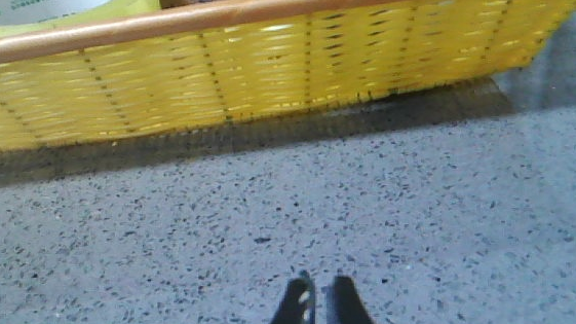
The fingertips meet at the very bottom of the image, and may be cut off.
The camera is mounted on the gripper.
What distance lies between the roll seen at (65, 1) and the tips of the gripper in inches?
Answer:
11.2 in.
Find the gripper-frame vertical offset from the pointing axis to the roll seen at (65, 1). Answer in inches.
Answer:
2.4 in up.
